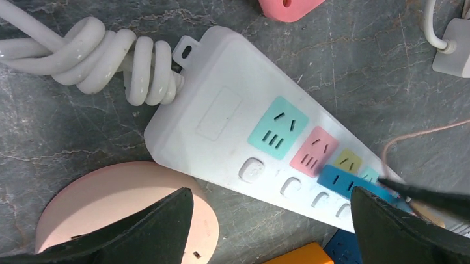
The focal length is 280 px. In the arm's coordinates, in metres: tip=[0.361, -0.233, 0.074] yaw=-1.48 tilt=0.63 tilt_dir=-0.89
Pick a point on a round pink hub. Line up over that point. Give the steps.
Round pink hub: pixel (110, 195)
Where the gripper would land: (242, 163)
Offset right in the image ≈ -0.072 m
Offset up in the image ≈ 0.004 m
Image right, in the arm's axes = (cos(yaw), sin(yaw)) = (cos(-1.48), sin(-1.48)) = (0.091, -0.996)
Image up, in the arm's axes = (-sin(yaw), cos(yaw)) = (0.996, 0.091)
Move = offset right × image right + offset up × image up = -0.072 × (0.091, -0.996) + 0.004 × (0.996, 0.091) = (-0.003, 0.072) m
Goal = tip + move = (0.361, -0.233) + (-0.003, 0.072) = (0.358, -0.161) m
Length of the move = √((-0.003)² + 0.072²) = 0.072 m
Lined up before the move (within 0.02 m)? 0.072 ≥ 0.02, so no
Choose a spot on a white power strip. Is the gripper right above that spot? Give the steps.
White power strip: pixel (215, 117)
Where the gripper would land: (242, 163)
Offset right in the image ≈ -0.014 m
Offset up in the image ≈ 0.034 m
Image right, in the arm's axes = (cos(yaw), sin(yaw)) = (cos(-1.48), sin(-1.48)) = (0.091, -0.996)
Image up, in the arm's axes = (-sin(yaw), cos(yaw)) = (0.996, 0.091)
Move = offset right × image right + offset up × image up = -0.014 × (0.091, -0.996) + 0.034 × (0.996, 0.091) = (0.033, 0.017) m
Goal = tip + move = (0.361, -0.233) + (0.033, 0.017) = (0.394, -0.216) m
Length of the move = √(0.033² + 0.017²) = 0.037 m
Lined up (within 0.02 m)? 0.037 ≥ 0.02, so no
